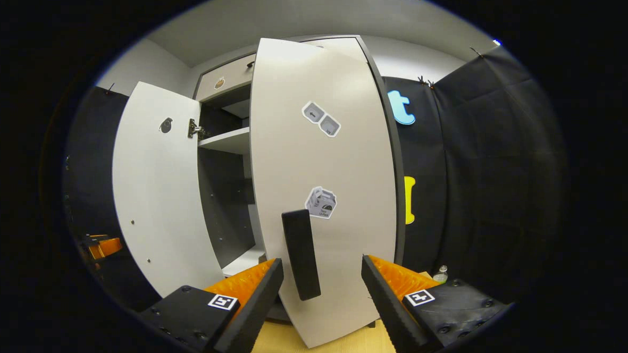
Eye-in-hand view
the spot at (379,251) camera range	0.296 meters
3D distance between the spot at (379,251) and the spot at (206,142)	0.534 meters
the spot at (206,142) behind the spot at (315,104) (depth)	0.129 meters
